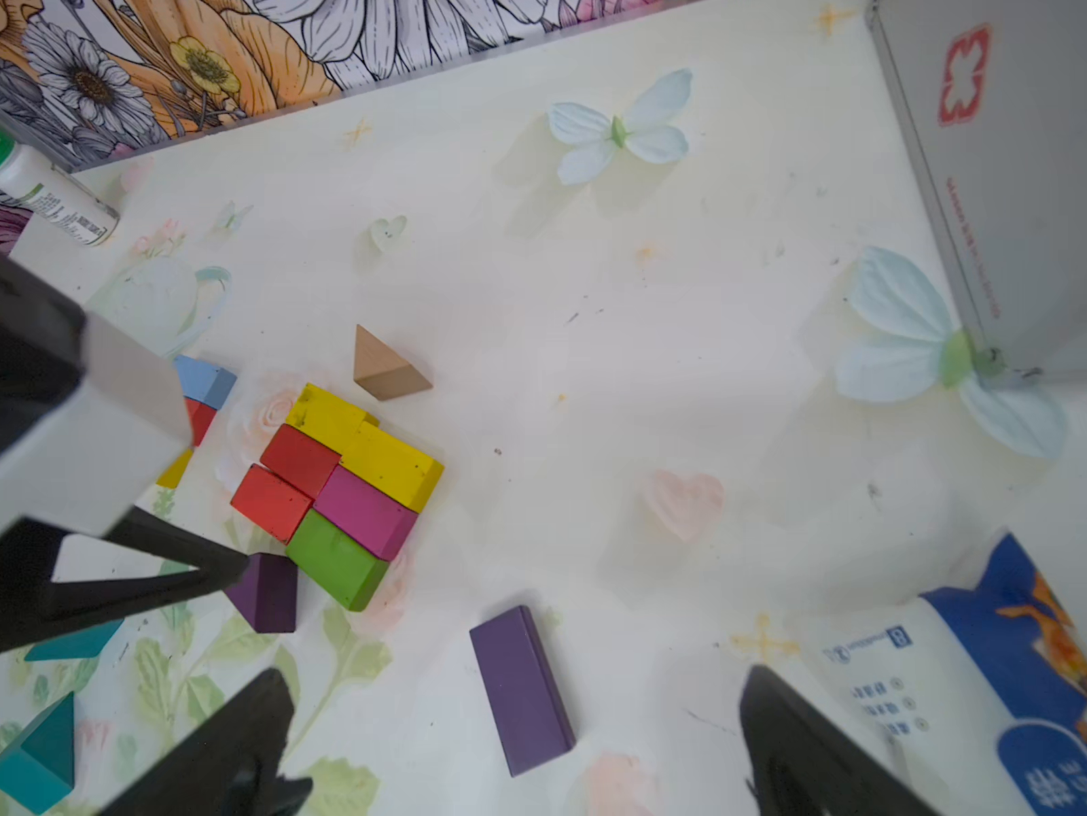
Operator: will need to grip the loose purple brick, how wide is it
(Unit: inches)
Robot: 1.3 in
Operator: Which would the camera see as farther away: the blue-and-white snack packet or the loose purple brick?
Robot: The loose purple brick
